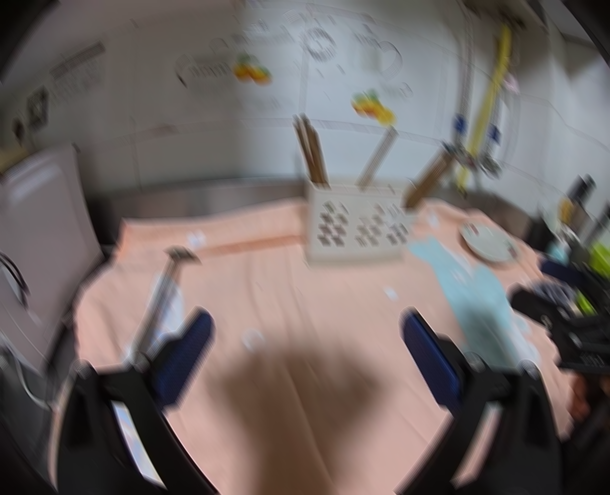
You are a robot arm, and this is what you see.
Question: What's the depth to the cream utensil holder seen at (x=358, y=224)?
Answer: 36 centimeters

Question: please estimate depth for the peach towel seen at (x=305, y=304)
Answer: 32 centimeters

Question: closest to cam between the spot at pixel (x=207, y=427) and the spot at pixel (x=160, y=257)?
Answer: the spot at pixel (x=207, y=427)

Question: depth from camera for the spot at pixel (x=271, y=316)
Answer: 30 centimeters

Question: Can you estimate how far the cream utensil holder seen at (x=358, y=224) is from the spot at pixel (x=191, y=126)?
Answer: 34 centimeters

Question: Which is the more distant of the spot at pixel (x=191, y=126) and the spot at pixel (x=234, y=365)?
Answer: the spot at pixel (x=191, y=126)

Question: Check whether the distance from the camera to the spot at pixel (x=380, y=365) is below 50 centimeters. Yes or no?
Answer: yes

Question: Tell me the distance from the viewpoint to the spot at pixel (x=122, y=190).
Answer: 36 centimeters

